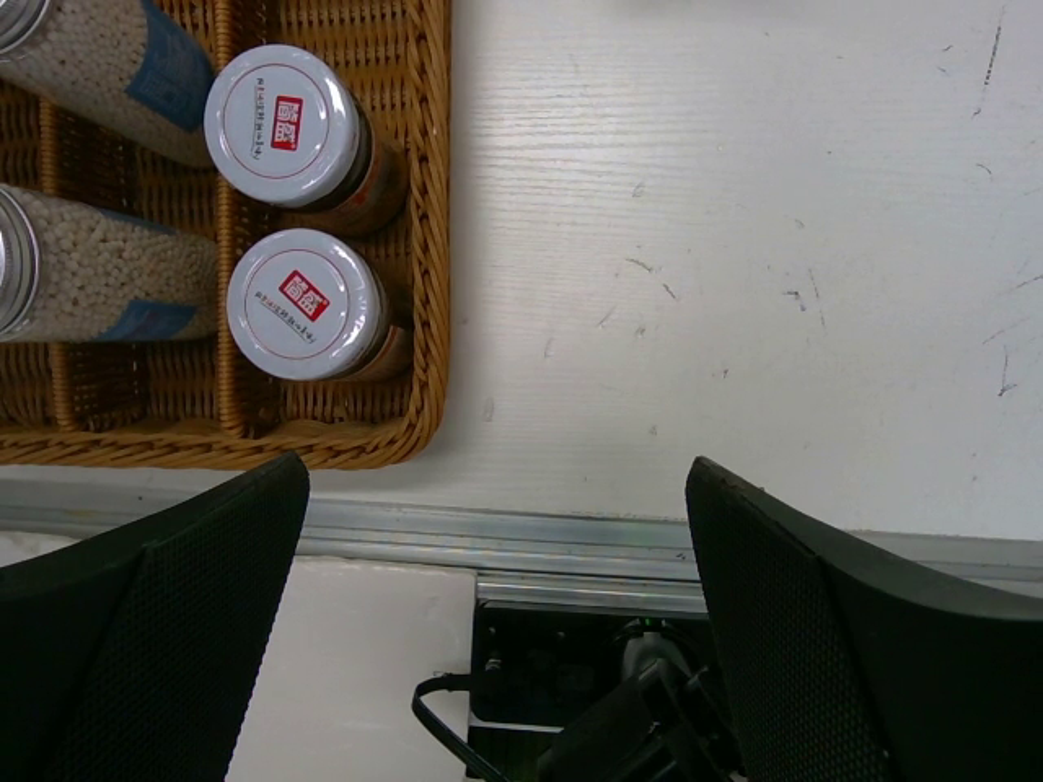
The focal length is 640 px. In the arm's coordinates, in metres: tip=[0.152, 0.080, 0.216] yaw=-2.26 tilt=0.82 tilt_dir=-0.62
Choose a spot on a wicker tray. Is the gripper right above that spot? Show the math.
Wicker tray: pixel (165, 403)
Where the gripper would land: (540, 402)
Gap right in the image ~ -0.217 m
Gap up in the image ~ -0.003 m
Image right, in the arm's axes = (cos(yaw), sin(yaw)) = (cos(-2.26), sin(-2.26)) = (-0.636, -0.772)
Image up, in the arm's axes = (-sin(yaw), cos(yaw)) = (0.772, -0.636)
Move = gap right * image right + gap up * image up = -0.217 * (-0.636, -0.772) + (-0.003) * (0.772, -0.636) = (0.136, 0.169) m
New position = tip + move = (0.152, 0.080) + (0.136, 0.169) = (0.288, 0.249) m
Distance to move = sqrt(0.136**2 + 0.169**2) = 0.217 m
Lined up (within 0.02 m)? 0.217 >= 0.02, so no
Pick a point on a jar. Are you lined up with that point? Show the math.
Jar: pixel (295, 145)
Where the gripper would land: (540, 402)
Gap right in the image ~ -0.093 m
Gap up in the image ~ 0.110 m
Image right, in the arm's axes = (cos(yaw), sin(yaw)) = (cos(-2.26), sin(-2.26)) = (-0.636, -0.772)
Image up, in the arm's axes = (-sin(yaw), cos(yaw)) = (0.772, -0.636)
Move = gap right * image right + gap up * image up = -0.093 * (-0.636, -0.772) + 0.110 * (0.772, -0.636) = (0.144, 0.002) m
New position = tip + move = (0.152, 0.080) + (0.144, 0.002) = (0.296, 0.082) m
Distance to move = sqrt(0.144**2 + 0.002**2) = 0.144 m
Lined up (within 0.02 m)? 0.144 >= 0.02, so no
